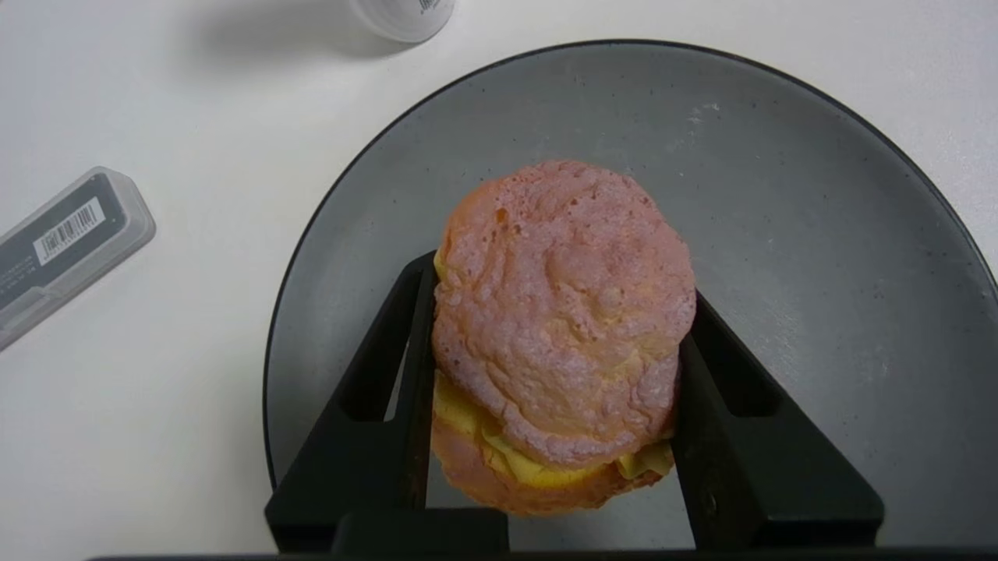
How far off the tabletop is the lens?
It's 0.186 m up.
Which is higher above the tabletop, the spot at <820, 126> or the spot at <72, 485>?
It's the spot at <820, 126>.
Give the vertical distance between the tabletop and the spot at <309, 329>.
It's 0.018 m up.
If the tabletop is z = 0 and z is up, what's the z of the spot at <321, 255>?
Its height is 0.020 m.
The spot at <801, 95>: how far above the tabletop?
Its height is 0.023 m.
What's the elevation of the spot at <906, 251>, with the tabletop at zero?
Its height is 0.017 m.
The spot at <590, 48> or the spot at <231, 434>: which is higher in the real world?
The spot at <590, 48> is higher.
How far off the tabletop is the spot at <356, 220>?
It's 0.017 m up.
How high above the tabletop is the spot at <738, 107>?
Its height is 0.017 m.
